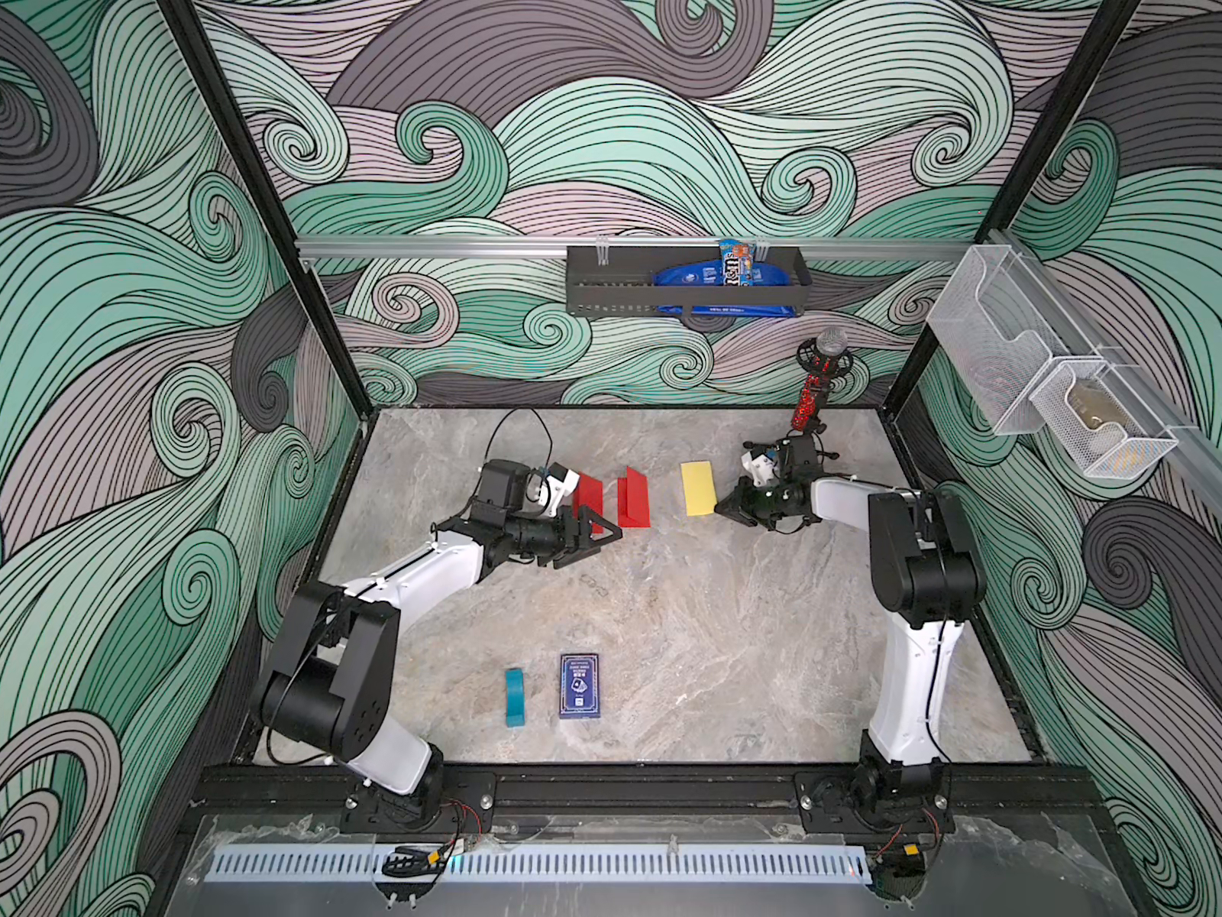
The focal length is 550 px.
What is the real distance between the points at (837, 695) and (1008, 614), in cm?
34.7
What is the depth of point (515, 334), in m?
1.137
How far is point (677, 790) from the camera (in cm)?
77.8
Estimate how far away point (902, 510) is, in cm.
59.3
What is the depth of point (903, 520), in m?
0.589
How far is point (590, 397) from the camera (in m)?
1.259
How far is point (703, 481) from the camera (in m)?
1.105
